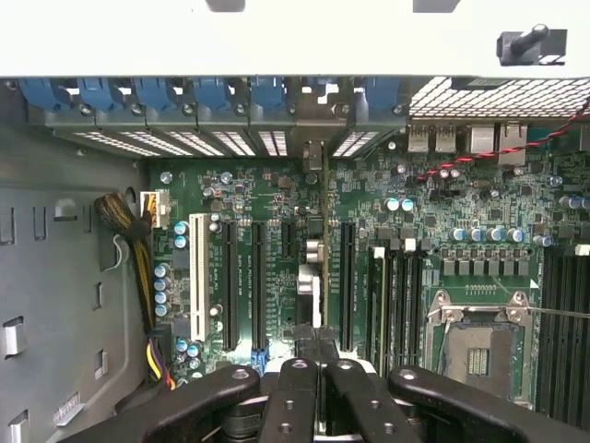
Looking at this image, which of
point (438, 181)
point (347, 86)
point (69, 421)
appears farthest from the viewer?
point (438, 181)

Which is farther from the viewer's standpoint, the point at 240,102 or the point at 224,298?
the point at 224,298

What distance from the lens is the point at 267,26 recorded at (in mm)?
99

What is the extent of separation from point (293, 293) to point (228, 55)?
0.599ft

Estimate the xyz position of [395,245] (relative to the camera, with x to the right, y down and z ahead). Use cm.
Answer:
(6.6, 1.2, 23.6)

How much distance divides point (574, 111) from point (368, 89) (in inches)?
5.88

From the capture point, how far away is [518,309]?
0.252 meters

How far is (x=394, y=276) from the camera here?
9.94 inches

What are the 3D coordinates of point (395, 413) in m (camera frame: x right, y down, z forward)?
(0.023, 0.043, 0.082)

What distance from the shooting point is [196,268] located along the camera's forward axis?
24.4 centimetres

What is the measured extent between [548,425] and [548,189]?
0.729 ft

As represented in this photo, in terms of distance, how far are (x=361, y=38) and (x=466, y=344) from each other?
0.761 ft

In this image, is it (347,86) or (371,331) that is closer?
(347,86)

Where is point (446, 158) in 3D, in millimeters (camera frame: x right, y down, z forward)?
(104, -46, 247)

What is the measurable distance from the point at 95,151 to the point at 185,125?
7.8 cm

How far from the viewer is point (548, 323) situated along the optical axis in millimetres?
255

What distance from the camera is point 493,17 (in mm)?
100

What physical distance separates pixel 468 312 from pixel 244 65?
0.232 metres

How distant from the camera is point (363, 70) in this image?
0.100m

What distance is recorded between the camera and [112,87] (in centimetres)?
13.0

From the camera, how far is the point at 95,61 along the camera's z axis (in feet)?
0.327

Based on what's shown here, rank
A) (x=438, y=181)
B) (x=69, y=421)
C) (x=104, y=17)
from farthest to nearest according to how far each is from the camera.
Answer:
(x=438, y=181), (x=69, y=421), (x=104, y=17)

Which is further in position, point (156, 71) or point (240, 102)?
point (240, 102)
